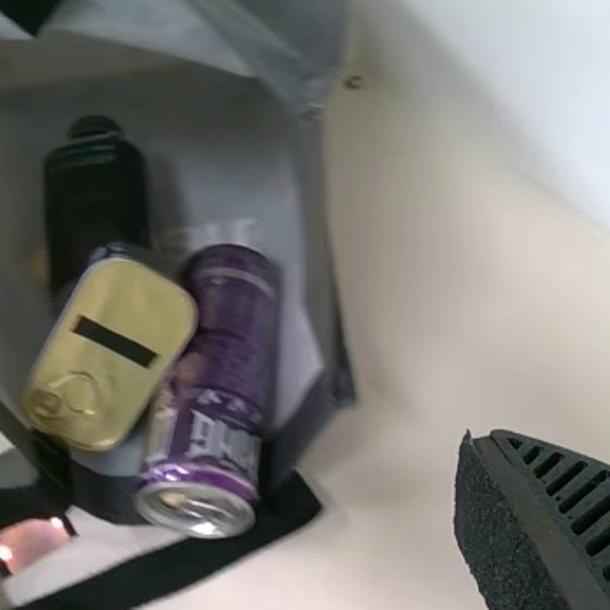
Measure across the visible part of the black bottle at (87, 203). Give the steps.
Actual span ≈ 6.1 cm
Edges: (45, 206), (148, 201)
Apparent span = sqrt((148 - 45)^2 + (206 - 201)^2) = 103 px
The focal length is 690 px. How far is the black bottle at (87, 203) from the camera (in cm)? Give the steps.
Distance = focal length * actual span / apparent span = 690 * 6.1 / 103 = 40.9 cm
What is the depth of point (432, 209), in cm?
46.5
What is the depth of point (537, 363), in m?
0.39
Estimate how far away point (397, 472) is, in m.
0.36
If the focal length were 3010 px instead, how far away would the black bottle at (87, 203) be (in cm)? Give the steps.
Distance = focal length * actual span / apparent span = 3010 * 6.1 / 103 = 178.3 cm
